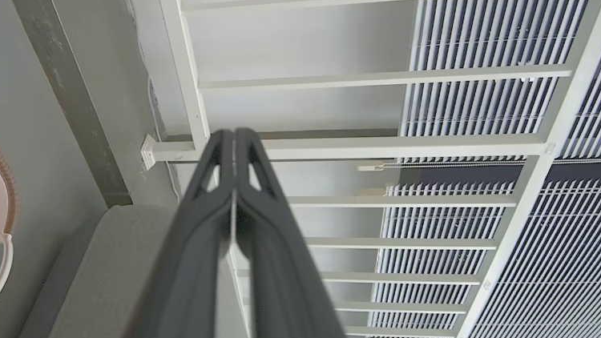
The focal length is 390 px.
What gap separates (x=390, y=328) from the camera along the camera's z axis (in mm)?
1504

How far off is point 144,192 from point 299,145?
0.422m

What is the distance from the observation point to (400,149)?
1010 millimetres

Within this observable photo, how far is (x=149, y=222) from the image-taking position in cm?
69.8

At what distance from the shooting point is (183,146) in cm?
99.9

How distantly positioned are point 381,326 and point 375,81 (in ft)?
3.226

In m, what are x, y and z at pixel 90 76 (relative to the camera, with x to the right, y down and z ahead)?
(-0.411, -0.180, 0.695)

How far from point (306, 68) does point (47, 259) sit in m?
0.799

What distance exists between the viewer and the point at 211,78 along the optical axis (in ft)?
3.655

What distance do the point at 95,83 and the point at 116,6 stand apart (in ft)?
0.729

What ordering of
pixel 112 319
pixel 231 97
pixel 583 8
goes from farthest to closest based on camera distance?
pixel 231 97 > pixel 583 8 > pixel 112 319

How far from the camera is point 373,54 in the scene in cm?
108.1

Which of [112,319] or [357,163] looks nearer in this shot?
[112,319]

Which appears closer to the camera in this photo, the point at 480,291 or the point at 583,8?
the point at 583,8

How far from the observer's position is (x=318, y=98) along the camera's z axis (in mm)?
1130

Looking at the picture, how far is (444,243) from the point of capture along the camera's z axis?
1.228 metres

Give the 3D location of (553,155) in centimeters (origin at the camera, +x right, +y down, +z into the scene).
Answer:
(56.8, -3.5, 100.8)

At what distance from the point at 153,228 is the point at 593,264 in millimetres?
1280

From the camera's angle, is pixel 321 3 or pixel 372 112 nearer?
pixel 321 3

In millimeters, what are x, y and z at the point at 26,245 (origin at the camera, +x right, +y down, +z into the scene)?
(-475, 141, 622)

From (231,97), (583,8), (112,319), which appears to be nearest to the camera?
(112,319)

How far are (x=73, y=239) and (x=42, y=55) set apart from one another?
35.2 cm

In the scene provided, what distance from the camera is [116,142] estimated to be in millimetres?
823
